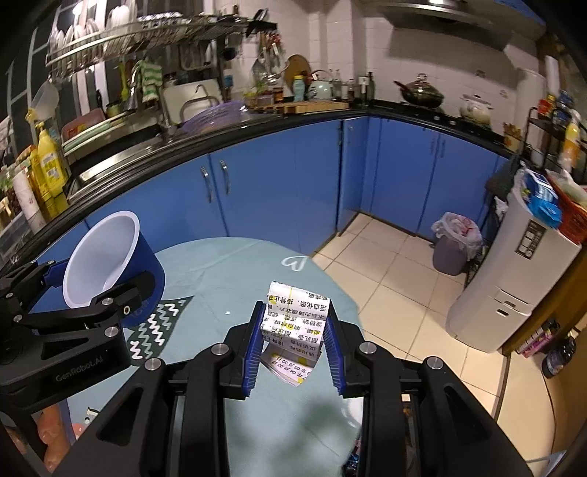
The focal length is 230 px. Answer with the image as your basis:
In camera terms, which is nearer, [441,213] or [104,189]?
[104,189]

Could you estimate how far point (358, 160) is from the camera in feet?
4.192

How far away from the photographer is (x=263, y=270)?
42.0 centimetres

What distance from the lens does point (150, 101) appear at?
69.2 centimetres

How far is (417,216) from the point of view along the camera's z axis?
1.337 metres

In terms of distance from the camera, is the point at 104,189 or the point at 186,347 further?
the point at 104,189

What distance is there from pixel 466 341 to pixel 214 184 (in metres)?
1.256

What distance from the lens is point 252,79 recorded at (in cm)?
102.1

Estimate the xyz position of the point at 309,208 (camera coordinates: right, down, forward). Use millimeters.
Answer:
(75, -198, 1076)

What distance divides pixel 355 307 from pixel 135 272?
0.318 metres

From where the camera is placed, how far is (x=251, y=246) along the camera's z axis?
479 mm

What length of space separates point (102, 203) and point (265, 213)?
1.908 feet

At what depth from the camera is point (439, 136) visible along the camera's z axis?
0.957 meters

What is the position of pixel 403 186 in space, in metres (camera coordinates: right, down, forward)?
(0.709, -0.406, 1.300)

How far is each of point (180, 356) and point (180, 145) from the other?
1.692 ft

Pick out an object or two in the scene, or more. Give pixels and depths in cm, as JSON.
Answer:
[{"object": "grey waste bin", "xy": [453, 249], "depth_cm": 103.7}, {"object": "blue cabinets", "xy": [279, 183], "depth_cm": 83.8}, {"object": "folded printed paper", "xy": [294, 319], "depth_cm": 10.9}, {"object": "dark mat", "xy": [158, 327], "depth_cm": 32.0}]

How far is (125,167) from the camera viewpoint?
16.83 inches
